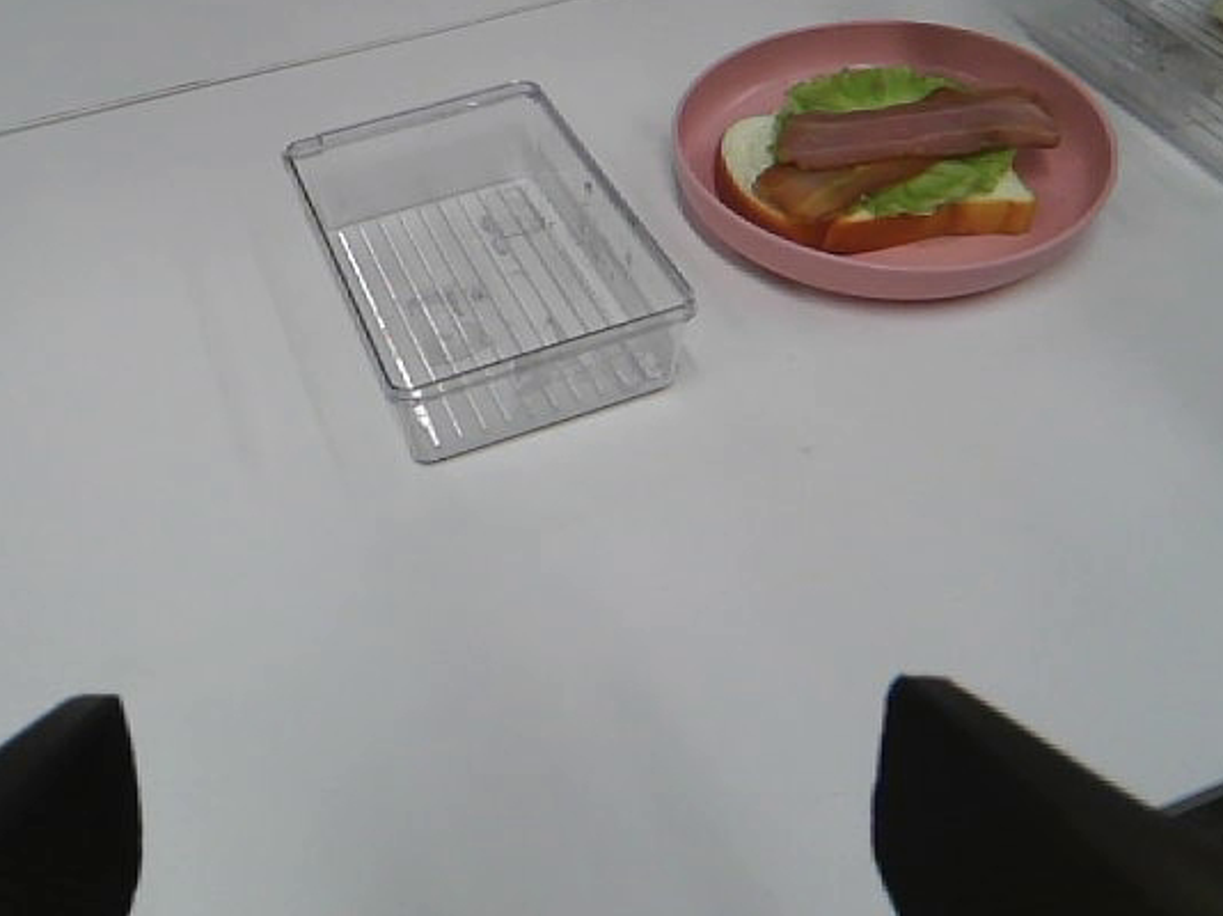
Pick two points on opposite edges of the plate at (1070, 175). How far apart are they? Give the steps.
Physical size ≈ 20.4 cm
Opposite edges: (676, 160), (1116, 160)
Apparent size = 1116 - 676 = 440 px
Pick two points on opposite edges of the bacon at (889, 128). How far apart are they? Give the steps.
Physical size ≈ 12.8 cm
Opposite edges: (780, 139), (1044, 113)
Apparent size = √((1044 - 780)² + (139 - 113)²) = 265 px
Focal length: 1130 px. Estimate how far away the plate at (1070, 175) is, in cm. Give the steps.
Distance = focal length × physical size / apparent size = 1130 × 20.4 / 440 = 52.4 cm
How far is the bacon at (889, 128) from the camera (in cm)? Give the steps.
Distance = focal length × physical size / apparent size = 1130 × 12.8 / 265 = 54.6 cm
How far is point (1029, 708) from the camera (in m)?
0.387
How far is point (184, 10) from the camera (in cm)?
74.9
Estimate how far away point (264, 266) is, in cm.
57.1
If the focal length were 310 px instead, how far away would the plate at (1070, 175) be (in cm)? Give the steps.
Distance = focal length × physical size / apparent size = 310 × 20.4 / 440 = 14.4 cm
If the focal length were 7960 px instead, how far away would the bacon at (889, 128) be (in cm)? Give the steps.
Distance = focal length × physical size / apparent size = 7960 × 12.8 / 265 = 384.5 cm
